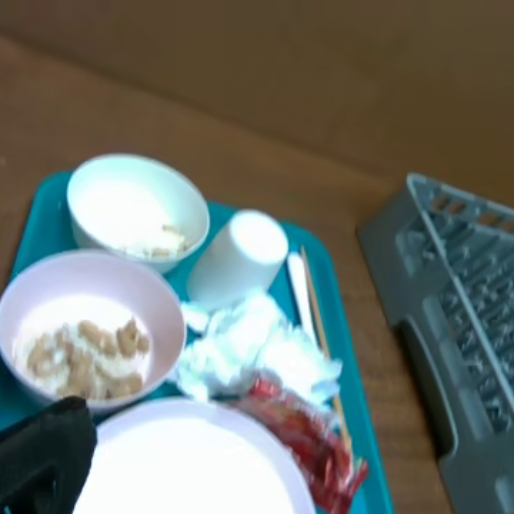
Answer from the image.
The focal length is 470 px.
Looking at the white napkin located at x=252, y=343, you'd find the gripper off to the right in this shot.
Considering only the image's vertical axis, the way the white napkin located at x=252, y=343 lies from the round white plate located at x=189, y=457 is up.
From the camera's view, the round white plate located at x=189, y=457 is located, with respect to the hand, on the left.
